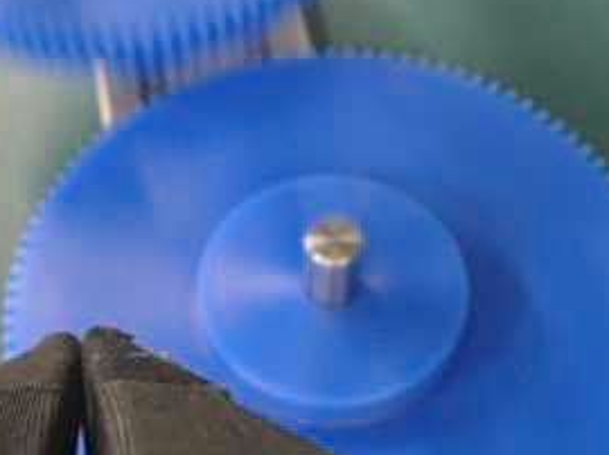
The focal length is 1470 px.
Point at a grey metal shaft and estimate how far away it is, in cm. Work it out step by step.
Pixel: (334, 242)
Edges: (333, 215), (333, 305)
Span in the image = 305 - 215 = 90 px
Physical span ≈ 2.0 cm
Depth = focal length × physical span / span in the image = 1470 × 2.0 / 90 = 32.7 cm
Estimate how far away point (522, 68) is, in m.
0.416
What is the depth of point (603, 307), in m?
0.319
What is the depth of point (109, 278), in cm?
33.6
